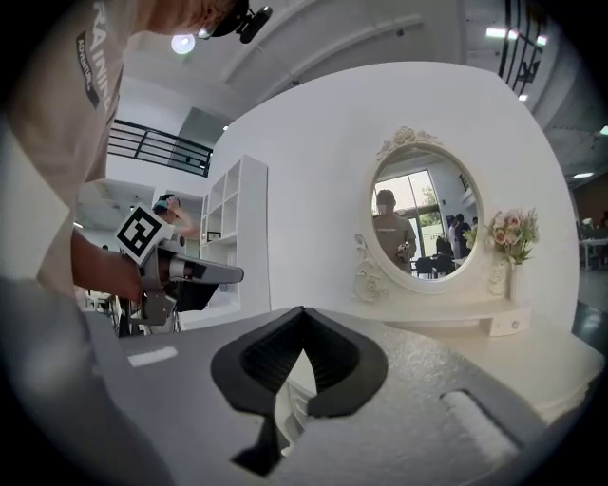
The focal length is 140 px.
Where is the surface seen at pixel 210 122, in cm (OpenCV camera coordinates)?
(-226.5, -283.4, 252.0)

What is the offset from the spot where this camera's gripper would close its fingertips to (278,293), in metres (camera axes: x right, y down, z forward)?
(-0.174, 0.326, 0.866)

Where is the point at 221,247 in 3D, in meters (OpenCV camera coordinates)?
(-0.856, 0.073, 1.374)

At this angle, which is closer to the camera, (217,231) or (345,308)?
(345,308)

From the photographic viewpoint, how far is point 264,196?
111.3 cm

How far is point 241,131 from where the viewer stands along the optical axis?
170.6 cm

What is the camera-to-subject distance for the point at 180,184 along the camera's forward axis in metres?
2.25

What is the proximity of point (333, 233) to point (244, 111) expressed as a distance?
9.848 feet

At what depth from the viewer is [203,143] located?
2.63m

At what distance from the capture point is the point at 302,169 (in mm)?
905

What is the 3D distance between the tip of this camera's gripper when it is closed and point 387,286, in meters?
0.56

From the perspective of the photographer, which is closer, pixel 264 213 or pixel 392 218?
pixel 392 218

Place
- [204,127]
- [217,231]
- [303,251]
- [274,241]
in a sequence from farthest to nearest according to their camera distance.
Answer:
[204,127] → [217,231] → [274,241] → [303,251]

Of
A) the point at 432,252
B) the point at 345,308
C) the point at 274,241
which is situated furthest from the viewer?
the point at 274,241

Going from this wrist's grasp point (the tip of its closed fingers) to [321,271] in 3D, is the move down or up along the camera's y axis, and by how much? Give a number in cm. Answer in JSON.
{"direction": "down", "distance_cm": 12.1}

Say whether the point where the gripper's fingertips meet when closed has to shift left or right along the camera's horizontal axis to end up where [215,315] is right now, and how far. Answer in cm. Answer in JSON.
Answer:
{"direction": "left", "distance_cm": 49.6}

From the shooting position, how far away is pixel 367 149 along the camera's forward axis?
0.63 metres

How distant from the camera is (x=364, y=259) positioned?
23.25 inches

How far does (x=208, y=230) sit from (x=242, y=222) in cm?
68.1

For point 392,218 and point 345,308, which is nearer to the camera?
point 392,218

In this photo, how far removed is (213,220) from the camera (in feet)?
4.46

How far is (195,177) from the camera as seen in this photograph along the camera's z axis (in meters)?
2.51

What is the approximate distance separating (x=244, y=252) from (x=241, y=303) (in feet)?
1.08

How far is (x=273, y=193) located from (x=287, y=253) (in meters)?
0.50

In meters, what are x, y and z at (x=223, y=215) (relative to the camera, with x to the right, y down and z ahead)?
(-0.663, -0.200, 1.086)

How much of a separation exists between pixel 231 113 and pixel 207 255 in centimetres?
305.1

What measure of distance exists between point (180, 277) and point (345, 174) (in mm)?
782
